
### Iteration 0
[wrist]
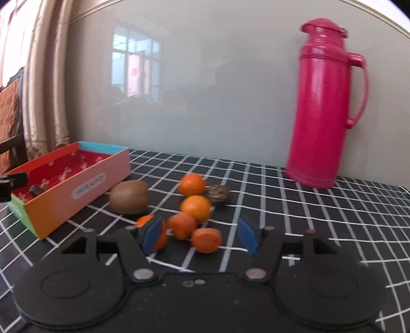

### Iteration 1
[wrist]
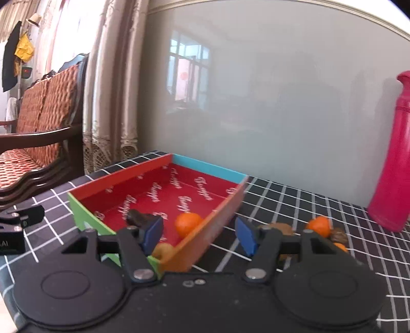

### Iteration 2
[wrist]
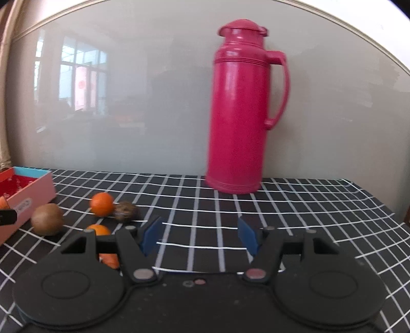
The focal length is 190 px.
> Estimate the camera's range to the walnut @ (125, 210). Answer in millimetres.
Roughly 286mm.
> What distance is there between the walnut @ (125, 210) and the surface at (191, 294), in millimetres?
Roughly 266mm.
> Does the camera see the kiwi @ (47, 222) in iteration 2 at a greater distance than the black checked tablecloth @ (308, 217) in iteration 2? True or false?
False.
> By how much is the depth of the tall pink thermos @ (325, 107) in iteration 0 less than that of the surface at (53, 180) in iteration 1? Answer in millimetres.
288mm.
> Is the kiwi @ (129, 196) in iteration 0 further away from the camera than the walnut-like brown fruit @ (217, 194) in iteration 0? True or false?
False.
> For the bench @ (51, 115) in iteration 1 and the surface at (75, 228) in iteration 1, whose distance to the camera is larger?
The bench @ (51, 115) in iteration 1.
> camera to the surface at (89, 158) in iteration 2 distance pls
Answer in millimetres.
Roughly 511mm.
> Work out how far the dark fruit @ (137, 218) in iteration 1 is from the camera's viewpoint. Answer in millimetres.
Roughly 224mm.
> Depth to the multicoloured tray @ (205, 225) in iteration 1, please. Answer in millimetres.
Roughly 198mm.
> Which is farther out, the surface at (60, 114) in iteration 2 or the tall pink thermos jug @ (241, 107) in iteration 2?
The surface at (60, 114) in iteration 2.
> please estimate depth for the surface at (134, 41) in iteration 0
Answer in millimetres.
Roughly 466mm.
